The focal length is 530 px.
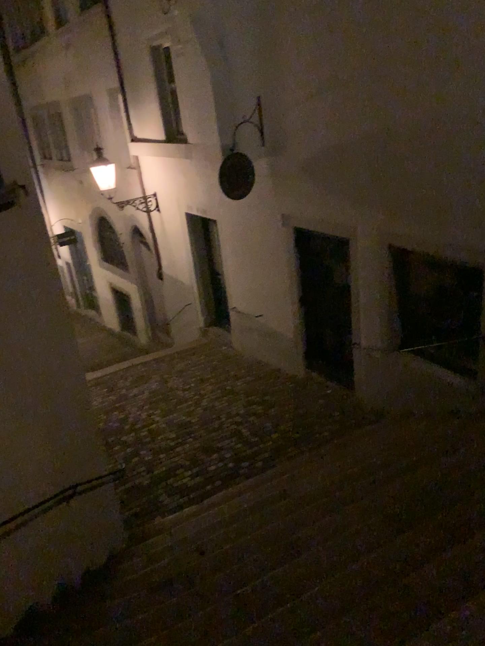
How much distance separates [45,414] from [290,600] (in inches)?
78.7

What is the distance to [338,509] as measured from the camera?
3.70 m

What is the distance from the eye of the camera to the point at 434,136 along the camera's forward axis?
4.62 meters

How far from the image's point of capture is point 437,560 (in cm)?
246

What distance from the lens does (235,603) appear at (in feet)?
9.29

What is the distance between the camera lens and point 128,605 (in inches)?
130

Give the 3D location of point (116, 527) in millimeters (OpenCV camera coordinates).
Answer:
(-1065, 1801, 4543)

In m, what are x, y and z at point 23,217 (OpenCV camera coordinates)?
(-1.42, -0.64, 3.46)

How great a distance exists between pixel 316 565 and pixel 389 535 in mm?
446

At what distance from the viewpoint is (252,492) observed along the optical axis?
15.6 feet

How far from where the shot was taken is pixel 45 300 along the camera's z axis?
3.63 metres

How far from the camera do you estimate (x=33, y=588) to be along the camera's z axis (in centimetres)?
339

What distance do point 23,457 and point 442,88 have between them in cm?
420

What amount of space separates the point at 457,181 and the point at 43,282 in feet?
11.6

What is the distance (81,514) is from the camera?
4000 millimetres

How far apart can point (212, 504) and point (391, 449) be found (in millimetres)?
1682

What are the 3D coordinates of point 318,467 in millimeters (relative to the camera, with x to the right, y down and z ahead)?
(710, 1394, 4926)
